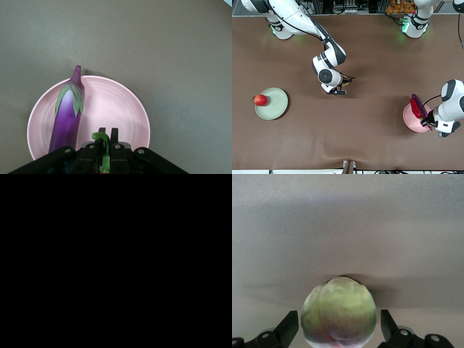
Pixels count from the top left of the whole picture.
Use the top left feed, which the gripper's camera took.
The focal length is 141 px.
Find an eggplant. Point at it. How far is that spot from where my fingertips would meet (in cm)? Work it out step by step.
Where the fingertips would meet: pixel (108, 141), depth ≈ 16.4 cm
Eggplant: pixel (68, 117), depth ≈ 18.9 cm
Ahead = object depth − fingertip depth = 18.9 − 16.4 = 2.5 cm
Right of the fingertips ≈ -5.6 cm
Down from the fingertips ≈ -2.3 cm
Total distance = √(ahead² + right² + down²) = √(2.5² + (-5.6)² + (-2.3)²) = 6.5 cm
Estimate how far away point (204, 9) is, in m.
0.247
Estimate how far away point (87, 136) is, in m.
0.250
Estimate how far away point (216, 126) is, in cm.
27.8
